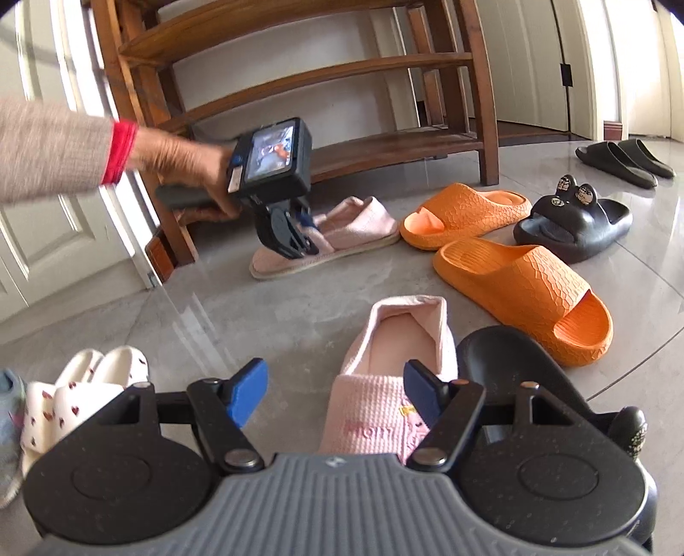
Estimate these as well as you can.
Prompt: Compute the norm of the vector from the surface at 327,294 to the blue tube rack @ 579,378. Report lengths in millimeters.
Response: no blue tube rack visible

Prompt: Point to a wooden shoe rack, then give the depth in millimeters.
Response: 325,69, 451 mm

